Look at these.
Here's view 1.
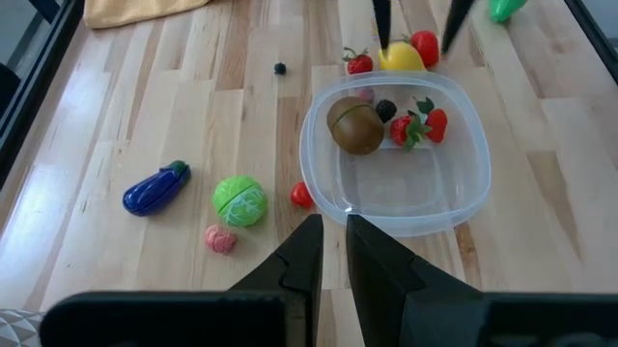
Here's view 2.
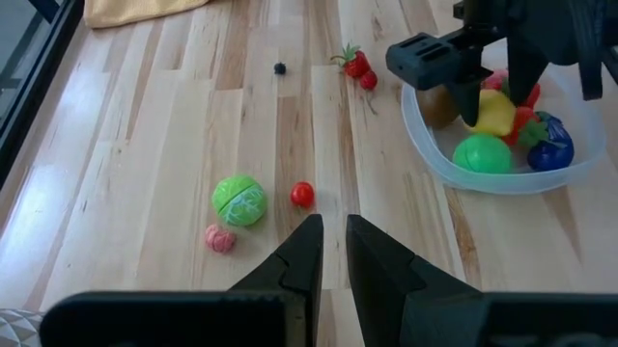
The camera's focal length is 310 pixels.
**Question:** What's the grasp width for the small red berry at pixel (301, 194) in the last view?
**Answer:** 23 mm.

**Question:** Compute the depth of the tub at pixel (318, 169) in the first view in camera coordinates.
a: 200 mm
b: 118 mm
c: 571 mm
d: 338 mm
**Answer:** d

